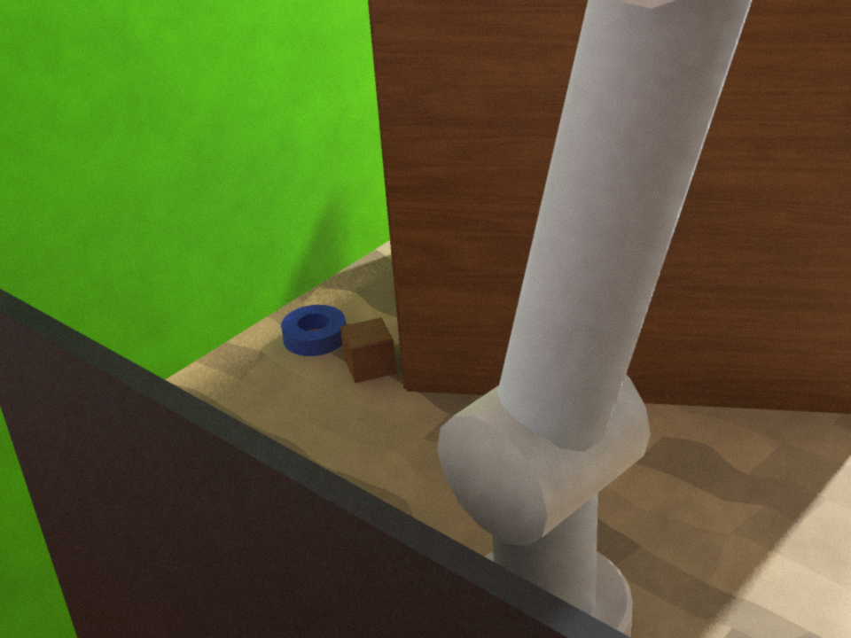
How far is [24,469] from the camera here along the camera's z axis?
106.6 centimetres

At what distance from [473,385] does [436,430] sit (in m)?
0.062

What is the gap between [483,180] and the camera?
3.208 feet

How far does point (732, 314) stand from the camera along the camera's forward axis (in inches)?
39.77

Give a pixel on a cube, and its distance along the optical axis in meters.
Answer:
(368, 350), 1.114 meters

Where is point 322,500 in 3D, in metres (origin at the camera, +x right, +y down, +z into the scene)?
(-0.064, 0.112, 0.730)

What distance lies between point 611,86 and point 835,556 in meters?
0.514

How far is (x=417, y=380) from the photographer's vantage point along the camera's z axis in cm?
110.6

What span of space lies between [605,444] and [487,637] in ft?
0.467

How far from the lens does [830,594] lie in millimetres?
876

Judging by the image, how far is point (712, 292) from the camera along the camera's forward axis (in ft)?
3.286

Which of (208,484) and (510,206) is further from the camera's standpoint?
(510,206)

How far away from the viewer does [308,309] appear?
1.210 metres

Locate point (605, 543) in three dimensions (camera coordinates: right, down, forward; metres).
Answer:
(0.142, 0.177, 0.934)

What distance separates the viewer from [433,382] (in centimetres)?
110.5

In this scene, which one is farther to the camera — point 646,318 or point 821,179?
point 646,318

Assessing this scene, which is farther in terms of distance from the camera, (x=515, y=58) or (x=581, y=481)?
(x=515, y=58)

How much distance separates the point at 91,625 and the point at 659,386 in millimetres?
589
